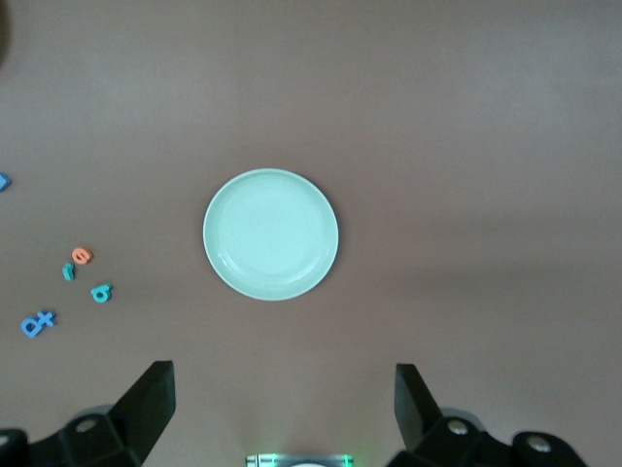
> How much left-right adjustment before the fingers are lined up with the green plate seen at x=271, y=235, in centimetres? Roughly is fine.
From here, 5 cm to the left.
> How far do you have to raise or lower the gripper, in its own frame, to point straight at the green plate, in centimetres? Roughly is fine.
I'd say 1 cm up.
> Range to the green plate, in centimetres? Roughly is fine.
57 cm or so.
